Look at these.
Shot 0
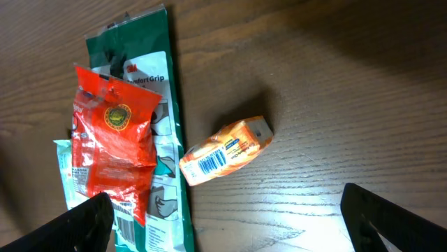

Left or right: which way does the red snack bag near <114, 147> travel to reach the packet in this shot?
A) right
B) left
A
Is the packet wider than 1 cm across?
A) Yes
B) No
A
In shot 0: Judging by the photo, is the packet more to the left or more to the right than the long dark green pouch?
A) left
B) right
B
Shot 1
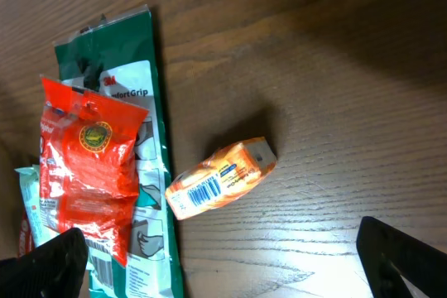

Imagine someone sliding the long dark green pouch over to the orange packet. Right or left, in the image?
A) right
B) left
A
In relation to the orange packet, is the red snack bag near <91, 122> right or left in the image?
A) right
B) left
B
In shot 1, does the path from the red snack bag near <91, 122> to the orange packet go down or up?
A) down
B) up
A
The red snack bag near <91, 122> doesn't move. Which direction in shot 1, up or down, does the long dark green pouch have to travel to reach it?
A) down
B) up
A
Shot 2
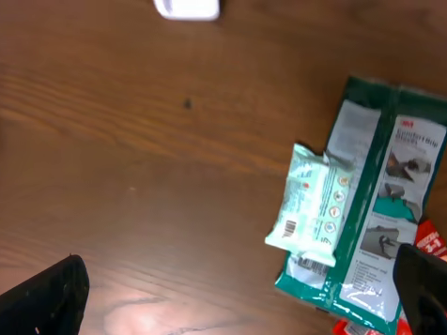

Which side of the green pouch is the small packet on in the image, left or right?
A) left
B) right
A
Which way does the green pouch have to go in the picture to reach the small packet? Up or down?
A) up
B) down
B
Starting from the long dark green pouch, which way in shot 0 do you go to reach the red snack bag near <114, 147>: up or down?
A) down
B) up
A
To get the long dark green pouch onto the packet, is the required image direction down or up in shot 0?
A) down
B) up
A
